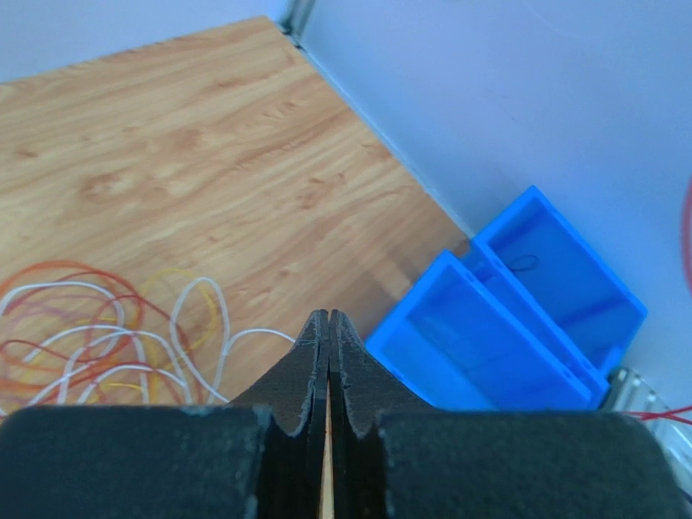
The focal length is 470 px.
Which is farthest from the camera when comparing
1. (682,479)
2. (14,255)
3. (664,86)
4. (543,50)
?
(682,479)

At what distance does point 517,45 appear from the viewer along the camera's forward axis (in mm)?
558

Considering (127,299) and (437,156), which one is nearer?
(127,299)

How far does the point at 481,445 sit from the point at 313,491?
0.029m

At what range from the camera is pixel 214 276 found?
18.66 inches

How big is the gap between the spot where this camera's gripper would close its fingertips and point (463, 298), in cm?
35.0

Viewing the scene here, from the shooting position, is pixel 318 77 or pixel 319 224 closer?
pixel 319 224

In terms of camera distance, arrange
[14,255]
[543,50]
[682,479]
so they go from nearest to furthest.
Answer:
[14,255] < [543,50] < [682,479]

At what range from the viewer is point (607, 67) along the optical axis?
0.512 m

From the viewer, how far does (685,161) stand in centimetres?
50.9

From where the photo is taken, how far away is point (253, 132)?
1.909 ft

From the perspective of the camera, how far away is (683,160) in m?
0.509

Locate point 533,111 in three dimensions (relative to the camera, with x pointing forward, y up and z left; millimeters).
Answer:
(584, 183, -231)

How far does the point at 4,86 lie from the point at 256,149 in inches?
10.51

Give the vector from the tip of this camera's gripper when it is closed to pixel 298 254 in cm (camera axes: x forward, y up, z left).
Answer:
(38.0, 2.6, 4.9)

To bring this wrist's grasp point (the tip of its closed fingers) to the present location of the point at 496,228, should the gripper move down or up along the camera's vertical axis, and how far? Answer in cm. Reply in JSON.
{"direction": "up", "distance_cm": 5.4}

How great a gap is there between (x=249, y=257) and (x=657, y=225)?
18.77 inches

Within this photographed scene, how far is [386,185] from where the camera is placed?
638 mm

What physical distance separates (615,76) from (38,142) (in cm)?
60.6

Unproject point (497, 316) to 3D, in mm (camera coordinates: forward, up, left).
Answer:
(463, -56, -148)

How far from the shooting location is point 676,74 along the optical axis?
47.7 centimetres

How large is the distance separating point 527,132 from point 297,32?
15.40 inches

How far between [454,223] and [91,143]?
462 millimetres

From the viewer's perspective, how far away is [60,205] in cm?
43.9

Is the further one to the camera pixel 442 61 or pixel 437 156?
pixel 437 156

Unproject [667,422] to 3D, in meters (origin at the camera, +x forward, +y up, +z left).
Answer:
(0.658, -0.227, -0.448)

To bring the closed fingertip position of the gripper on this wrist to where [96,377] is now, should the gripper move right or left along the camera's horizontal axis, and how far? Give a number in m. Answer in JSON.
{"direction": "left", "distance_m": 0.206}
